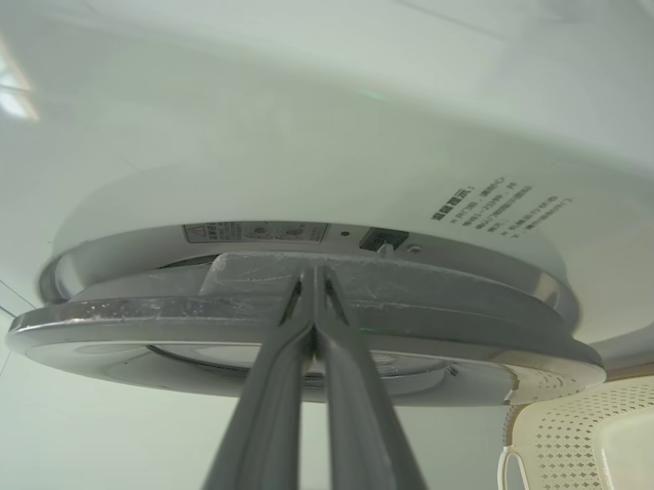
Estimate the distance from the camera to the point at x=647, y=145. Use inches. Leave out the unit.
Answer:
4.6
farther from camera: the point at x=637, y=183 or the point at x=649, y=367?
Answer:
point at x=649, y=367
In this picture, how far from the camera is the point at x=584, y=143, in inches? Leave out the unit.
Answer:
4.5
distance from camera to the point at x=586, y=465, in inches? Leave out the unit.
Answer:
15.3
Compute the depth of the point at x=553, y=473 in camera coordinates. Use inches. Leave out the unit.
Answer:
15.4
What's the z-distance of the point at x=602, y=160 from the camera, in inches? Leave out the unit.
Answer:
4.7
